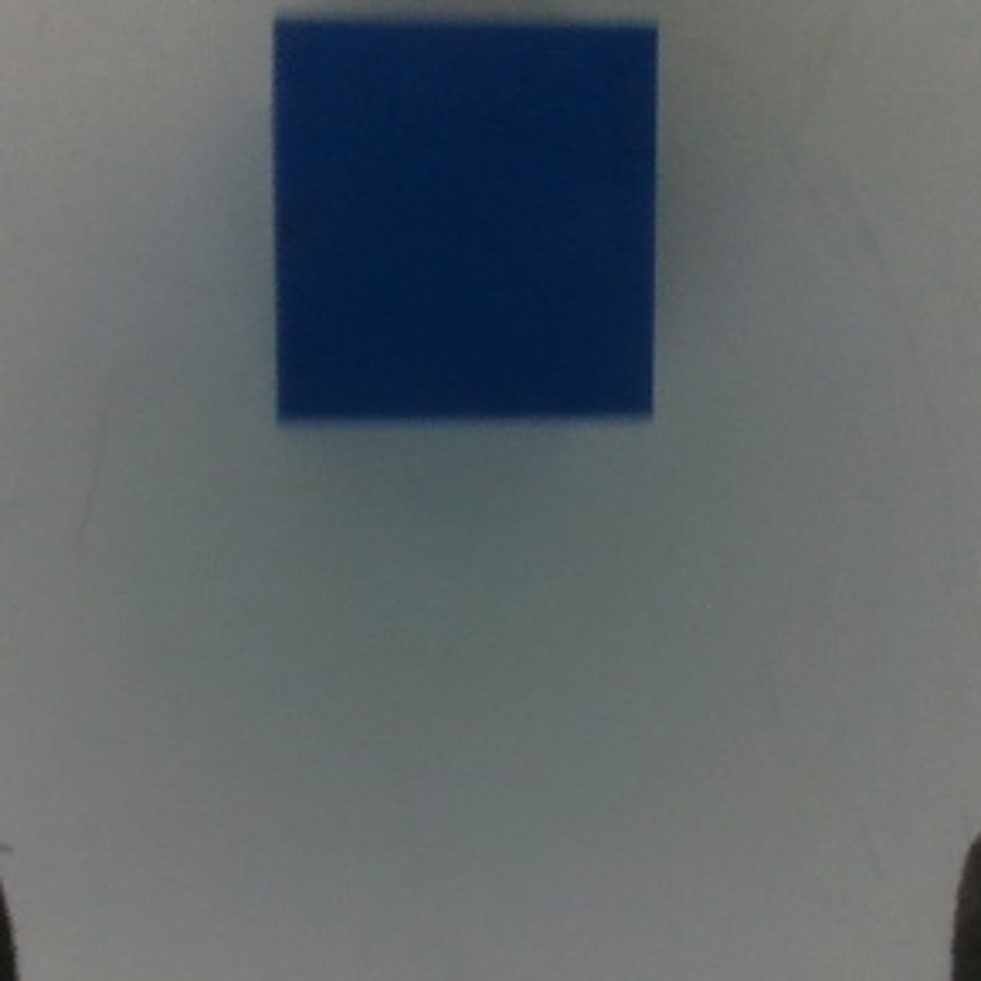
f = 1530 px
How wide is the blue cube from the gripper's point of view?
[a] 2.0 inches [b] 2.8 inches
a

